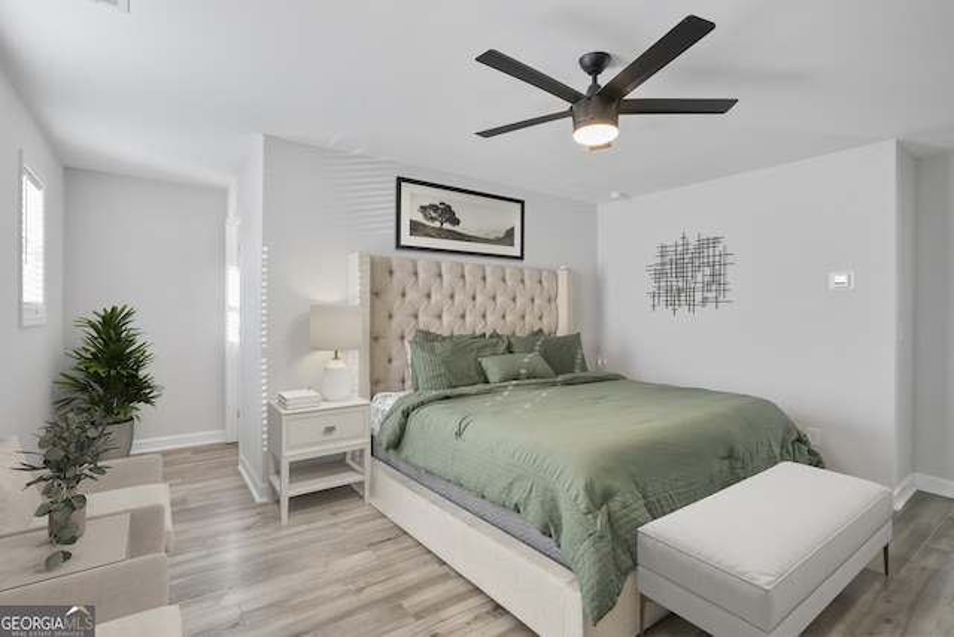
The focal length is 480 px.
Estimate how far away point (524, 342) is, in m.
3.85
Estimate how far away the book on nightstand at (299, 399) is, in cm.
291.0
